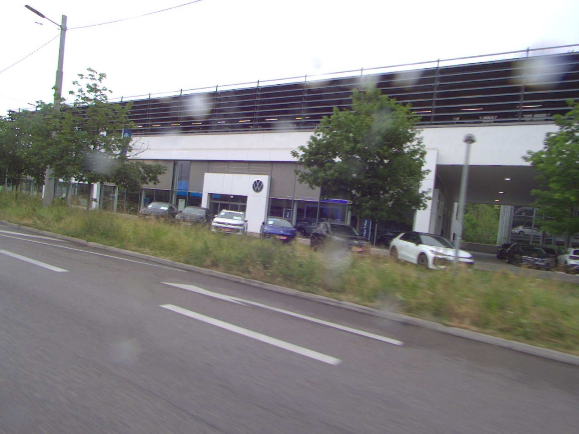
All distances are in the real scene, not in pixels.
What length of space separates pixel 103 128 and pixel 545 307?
17.5 metres

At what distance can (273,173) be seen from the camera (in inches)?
1209

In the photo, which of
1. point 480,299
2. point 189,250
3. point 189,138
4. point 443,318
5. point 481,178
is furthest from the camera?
point 189,138

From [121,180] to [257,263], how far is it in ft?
31.7

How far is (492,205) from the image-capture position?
1872 inches

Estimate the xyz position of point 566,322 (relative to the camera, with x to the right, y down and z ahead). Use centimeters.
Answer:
(499, 185, 670)

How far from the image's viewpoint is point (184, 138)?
35.7 m

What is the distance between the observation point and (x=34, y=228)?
14.1 m

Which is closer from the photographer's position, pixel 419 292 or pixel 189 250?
pixel 419 292

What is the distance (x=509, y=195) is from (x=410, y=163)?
2468 cm

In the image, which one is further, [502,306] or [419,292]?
[419,292]

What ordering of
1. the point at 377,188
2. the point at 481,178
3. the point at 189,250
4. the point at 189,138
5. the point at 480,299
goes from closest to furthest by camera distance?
the point at 480,299 < the point at 189,250 < the point at 377,188 < the point at 481,178 < the point at 189,138

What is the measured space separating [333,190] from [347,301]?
9.78 meters

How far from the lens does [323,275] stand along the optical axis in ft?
29.2

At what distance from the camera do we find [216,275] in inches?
369

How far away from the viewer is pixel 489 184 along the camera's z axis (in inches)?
1240

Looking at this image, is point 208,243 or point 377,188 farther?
point 377,188

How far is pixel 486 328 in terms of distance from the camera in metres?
6.92

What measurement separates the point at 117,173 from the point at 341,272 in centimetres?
1136

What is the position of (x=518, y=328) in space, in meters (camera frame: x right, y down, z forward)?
(4.19, 1.96, 6.74)

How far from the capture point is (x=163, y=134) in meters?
39.2

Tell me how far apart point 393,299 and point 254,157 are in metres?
24.8

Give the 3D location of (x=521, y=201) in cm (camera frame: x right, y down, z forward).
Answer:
(2569, -163, 4124)
